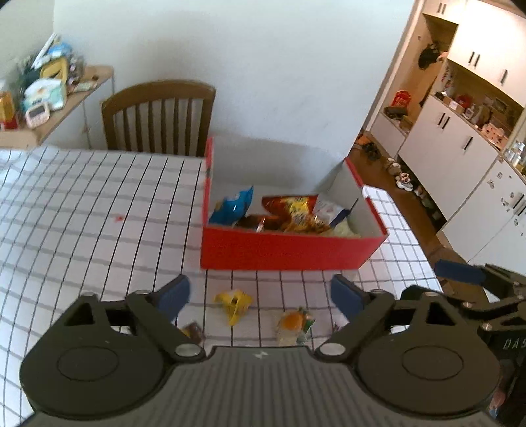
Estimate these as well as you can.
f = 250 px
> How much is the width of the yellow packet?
Around 4.1 cm, I'd say.
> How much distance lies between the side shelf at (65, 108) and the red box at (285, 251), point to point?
~80.6 cm
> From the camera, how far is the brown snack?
I'd say 27.3 cm.
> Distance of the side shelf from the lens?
Its depth is about 55.2 cm.
